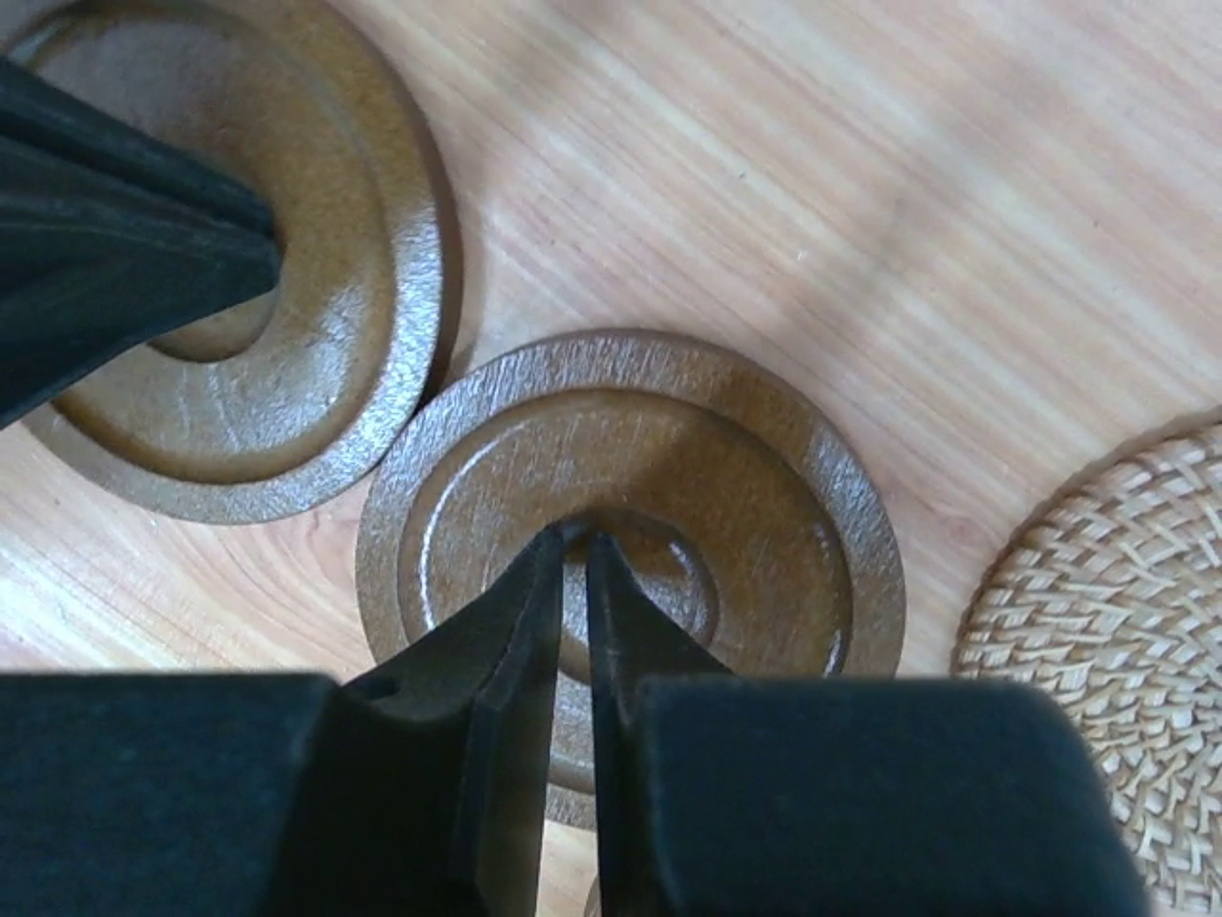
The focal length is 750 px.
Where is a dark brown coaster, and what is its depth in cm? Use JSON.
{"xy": [749, 520], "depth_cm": 14.1}
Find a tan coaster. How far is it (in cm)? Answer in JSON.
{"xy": [249, 415], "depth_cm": 15.3}
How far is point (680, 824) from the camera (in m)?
0.031
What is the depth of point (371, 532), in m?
0.155
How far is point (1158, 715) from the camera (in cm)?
14.1
